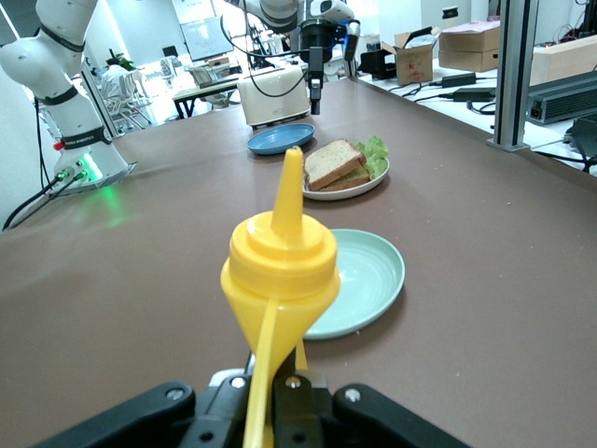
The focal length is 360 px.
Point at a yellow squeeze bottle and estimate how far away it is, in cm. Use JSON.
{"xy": [281, 279], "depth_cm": 12.5}
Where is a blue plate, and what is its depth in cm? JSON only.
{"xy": [274, 140], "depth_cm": 104.7}
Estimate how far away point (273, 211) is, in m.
0.134
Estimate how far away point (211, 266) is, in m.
0.565
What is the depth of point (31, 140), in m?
1.361
